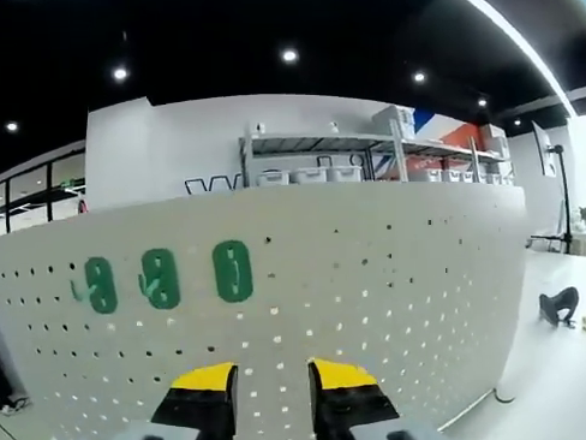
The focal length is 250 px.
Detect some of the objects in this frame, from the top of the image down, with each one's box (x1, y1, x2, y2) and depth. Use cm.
metal shelving unit: [239, 127, 504, 186], 214.7 cm
white storage bin: [327, 166, 363, 183], 210.3 cm
white storage bin: [291, 167, 328, 184], 208.1 cm
white storage bin: [408, 168, 442, 183], 239.0 cm
white storage bin: [442, 170, 462, 183], 239.3 cm
white storage bin: [257, 171, 289, 186], 205.4 cm

